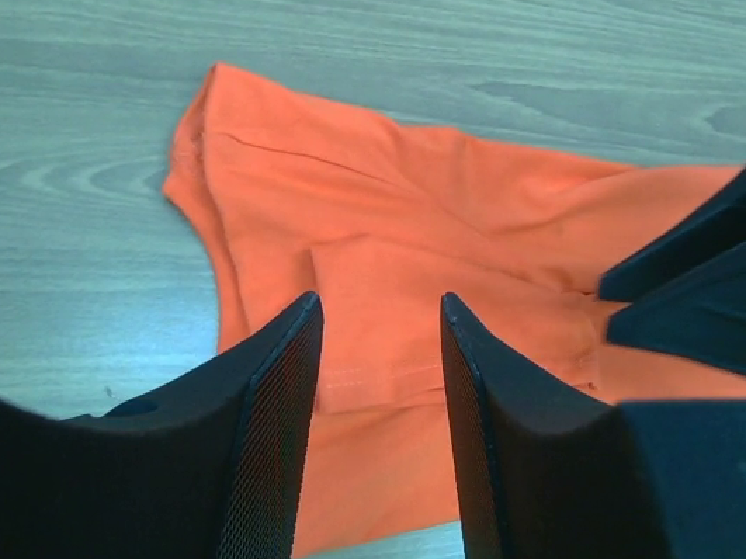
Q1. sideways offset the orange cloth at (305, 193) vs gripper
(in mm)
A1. left by 45 mm

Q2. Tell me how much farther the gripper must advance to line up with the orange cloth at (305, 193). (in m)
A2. 0.126 m

